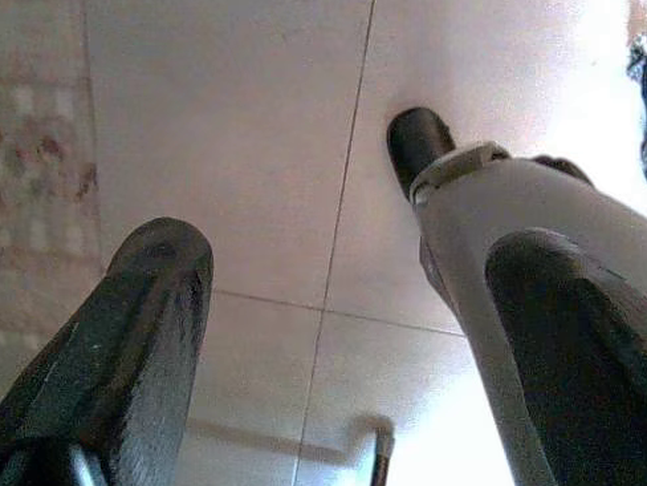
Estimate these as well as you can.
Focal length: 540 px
Using depth, how far is point (227, 171) from point (121, 303)?
1. 2.7in 2. 5.5in 3. 11.0in 4. 22.2in
4
Depth-wise, which is further back, point (298, 137) or point (121, 303)?
1. point (298, 137) 2. point (121, 303)
1
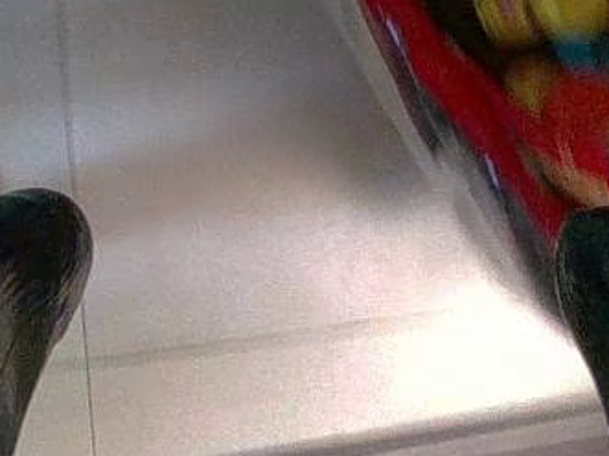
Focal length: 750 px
Using depth, how far is point (400, 225) from point (170, 414)?
1. 18.1in 2. 11.5in
2
Depth-wise, which is further back, point (32, 65) or point (170, 414)?
1. point (32, 65) 2. point (170, 414)
2
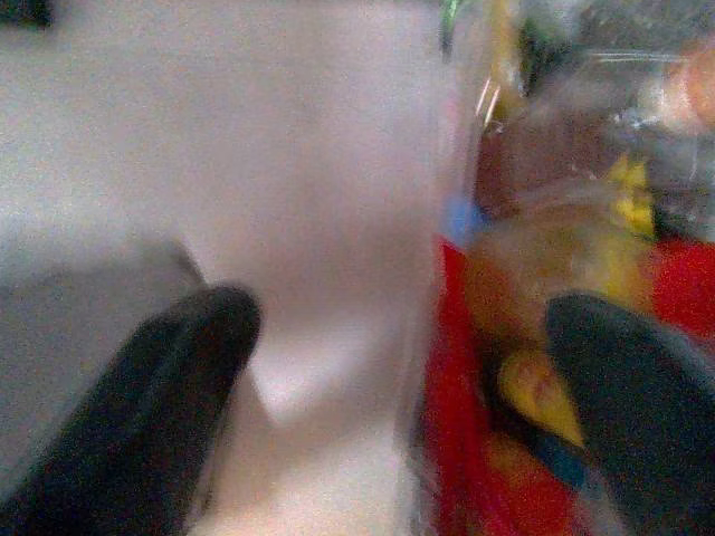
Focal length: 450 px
Using depth, how far is point (333, 88) from point (377, 137)?
1. 0.8in 2. 3.1in 3. 0.4in 4. 1.5in
2
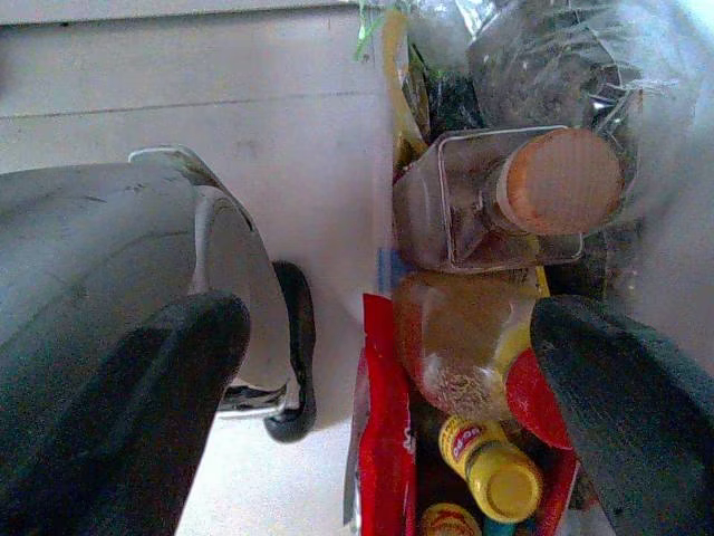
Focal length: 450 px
Using depth, how far is point (338, 82) from point (562, 343)?
1. 10.2in 2. 4.9in 3. 21.3in
3
